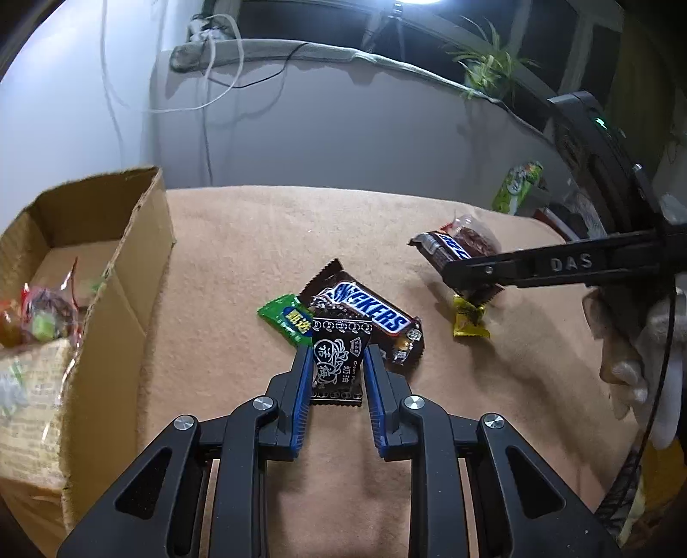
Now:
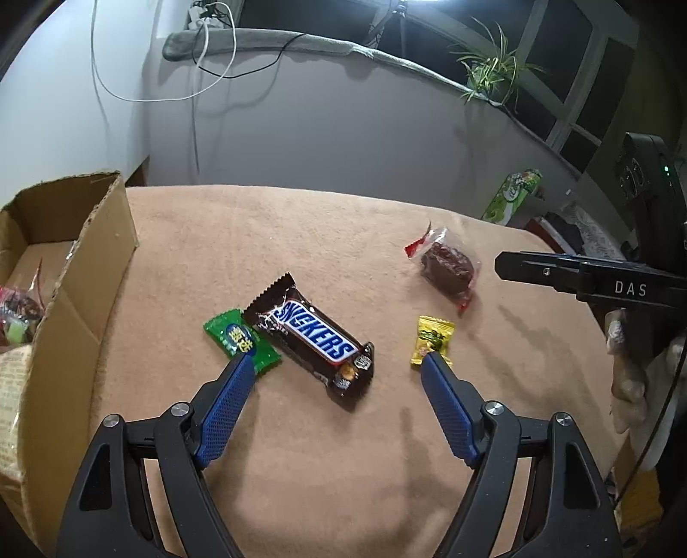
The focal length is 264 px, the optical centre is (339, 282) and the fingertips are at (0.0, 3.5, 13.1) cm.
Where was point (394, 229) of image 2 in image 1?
[419, 221]
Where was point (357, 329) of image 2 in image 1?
[404, 308]
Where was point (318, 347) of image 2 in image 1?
[376, 321]
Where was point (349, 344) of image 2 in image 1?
[402, 317]
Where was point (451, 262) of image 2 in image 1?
[478, 244]
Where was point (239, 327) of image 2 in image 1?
[296, 309]
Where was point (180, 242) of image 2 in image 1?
[220, 237]
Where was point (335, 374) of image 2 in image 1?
[393, 346]
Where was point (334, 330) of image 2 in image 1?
[387, 305]
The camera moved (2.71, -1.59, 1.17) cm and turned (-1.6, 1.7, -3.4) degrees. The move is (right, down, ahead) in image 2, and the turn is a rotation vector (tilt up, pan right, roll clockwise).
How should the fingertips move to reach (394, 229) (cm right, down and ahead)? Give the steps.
Same point in image 1: (419, 221)
Lens distortion: too large to triangulate
Depth by eye: about 26.4 cm
Right of the camera: about 5.6 cm
Down from the camera: about -5.5 cm
From the fingertips = (right, down, depth) - fingertips = (5.6, -5.5, 26.4) - (0.0, 3.5, 13.1) = (5.6, -9.0, 13.3) cm
Is that point where the fingertips would close? no
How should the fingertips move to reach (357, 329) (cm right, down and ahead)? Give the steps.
Same point in image 1: (404, 308)
Lens distortion: small
With the camera's turn undone = (404, 308) rotated by (1.6, -1.7, 3.4) degrees = (394, 304)
Parallax in x = 394 - 357 = 37 px
Pixels from centre = 394 - 339 = 55 px
Depth = (focal length * move right - pixels from centre * move ahead) / parallax = (264 * 2.71 - 55 * 1.17) / 37 = (715.44 - 64.35) / 37 = 651.09 / 37 = 17.6 cm
Right of the camera = (x - centre x) * depth / focal length = (357 - 339) * 17.6 / 264 = 1.2 cm
Down from the camera = (y - centre y) * depth / focal length = (329 - 282) * 17.6 / 264 = 3.1 cm
From the fingertips = (right, down, depth) - fingertips = (1.2, 3.1, 17.6) - (0.0, 3.5, 13.1) = (1.2, -0.4, 4.5) cm
Is that point where the fingertips would close? no
